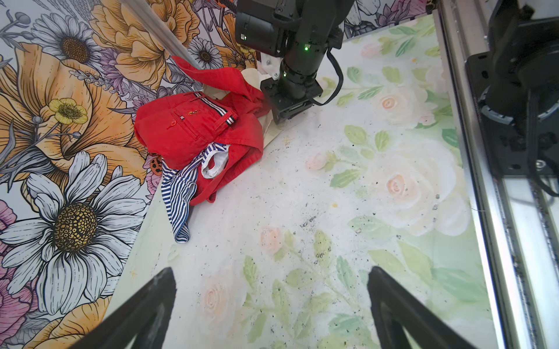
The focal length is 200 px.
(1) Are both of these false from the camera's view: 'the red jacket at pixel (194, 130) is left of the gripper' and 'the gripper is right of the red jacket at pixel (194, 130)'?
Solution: no
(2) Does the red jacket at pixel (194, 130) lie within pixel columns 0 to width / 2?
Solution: yes
